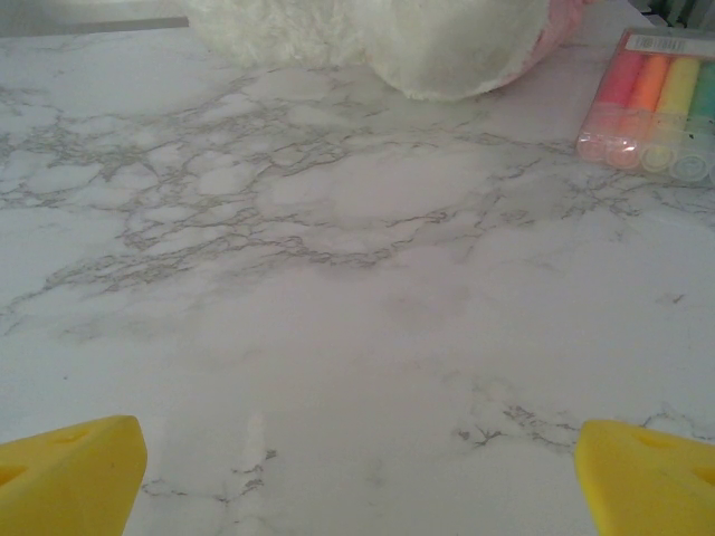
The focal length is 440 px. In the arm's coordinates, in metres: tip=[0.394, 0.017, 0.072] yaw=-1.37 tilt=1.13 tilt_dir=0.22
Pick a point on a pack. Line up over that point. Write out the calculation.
Pack: at (659, 106)
Going straight down, the gripper lands at: (368, 507)
Error right in the picture ≈ 0.159 m
Error up in the picture ≈ 0.189 m
Picture right, in the arm's axes = (cos(yaw), sin(yaw)) = (cos(-1.37), sin(-1.37)) = (0.199, -0.980)
Picture up, in the arm's axes = (-sin(yaw), cos(yaw)) = (0.980, 0.199)
Move = error right * picture right + error up * picture up = 0.159 * (0.199, -0.980) + 0.189 * (0.980, 0.199) = (0.217, -0.118) m
Goal = tip + move = (0.394, 0.017) + (0.217, -0.118) = (0.611, -0.101) m
Length of the move = sqrt(0.217^2 + (-0.118)^2) = 0.247 m
Lined up before moving (within 0.02 m)? 0.247 >= 0.02, so no
